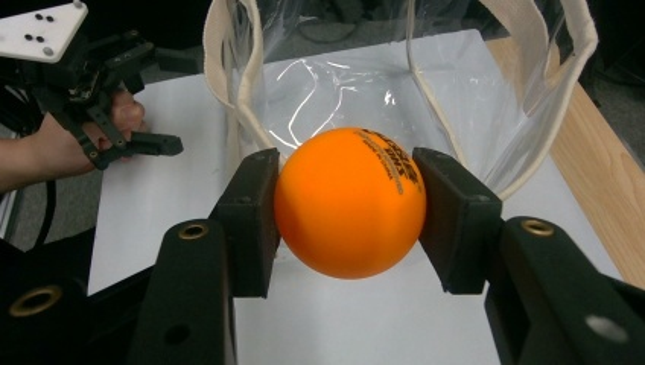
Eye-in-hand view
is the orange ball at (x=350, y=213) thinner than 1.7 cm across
no

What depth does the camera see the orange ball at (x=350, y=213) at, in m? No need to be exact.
0.08 m

